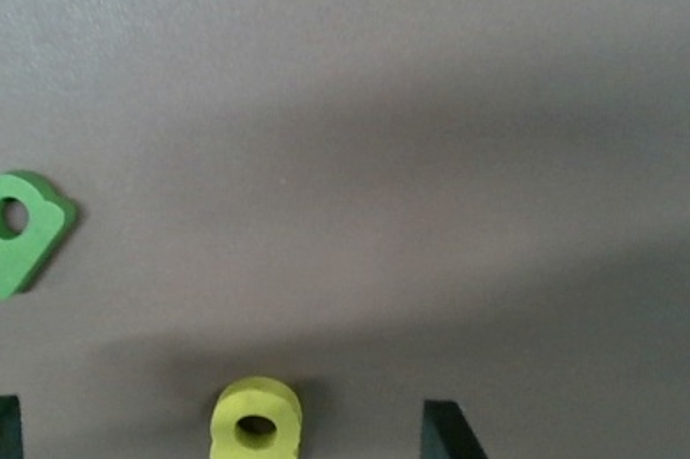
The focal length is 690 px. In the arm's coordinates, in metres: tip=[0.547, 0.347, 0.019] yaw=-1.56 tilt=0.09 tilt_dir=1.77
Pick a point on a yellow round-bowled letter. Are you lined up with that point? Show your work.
Yellow round-bowled letter: at (255, 428)
Going straight down, the gripper lands at: (239, 378)
Gap right in the image ≈ 0.004 m
Gap up in the image ≈ -0.017 m
Image right, in the arm's axes = (cos(yaw), sin(yaw)) = (cos(-1.56), sin(-1.56)) = (0.011, -1.000)
Image up, in the arm's axes = (-sin(yaw), cos(yaw)) = (1.000, 0.011)
Move = gap right * image right + gap up * image up = 0.004 * (0.011, -1.000) + (-0.017) * (1.000, 0.011) = (-0.017, -0.004) m
Target = tip + move = (0.547, 0.347) + (-0.017, -0.004) = (0.530, 0.343) m
Distance to move = sqrt((-0.017)^2 + (-0.004)^2) = 0.017 m
Lined up (within 0.02 m)? 0.017 < 0.02, so yes
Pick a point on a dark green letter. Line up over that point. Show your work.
Dark green letter: at (16, 230)
Going straight down, the gripper lands at: (239, 378)
Gap right in the image ≈ -0.061 m
Gap up in the image ≈ 0.040 m
Image right, in the arm's axes = (cos(yaw), sin(yaw)) = (cos(-1.56), sin(-1.56)) = (0.011, -1.000)
Image up, in the arm's axes = (-sin(yaw), cos(yaw)) = (1.000, 0.011)
Move = gap right * image right + gap up * image up = -0.061 * (0.011, -1.000) + 0.040 * (1.000, 0.011) = (0.039, 0.061) m
Target = tip + move = (0.547, 0.347) + (0.039, 0.061) = (0.586, 0.408) m
Distance to move = sqrt(0.039^2 + 0.061^2) = 0.072 m
Lined up already (within 0.02 m)? 0.072 >= 0.02, so no
